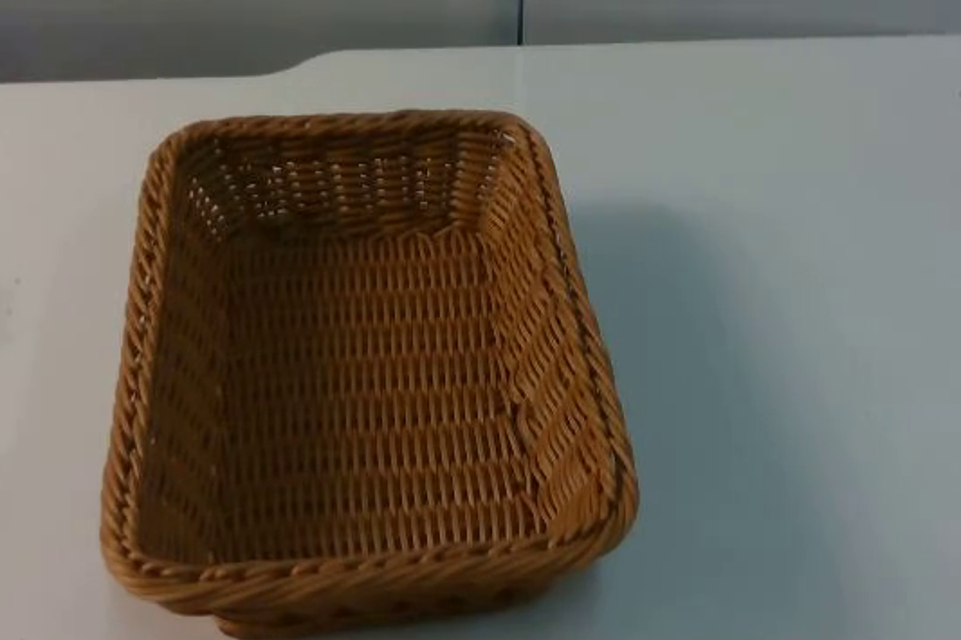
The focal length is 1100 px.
### the basket located at [357, 370], width
Answer in a sentence.
The basket located at [357, 370] is approximately 7.8 in in width.

### From the camera, how far is the basket located at [357, 370]? Answer in a sentence.
From the viewpoint of this photo, the basket located at [357, 370] is 21.0 in away.

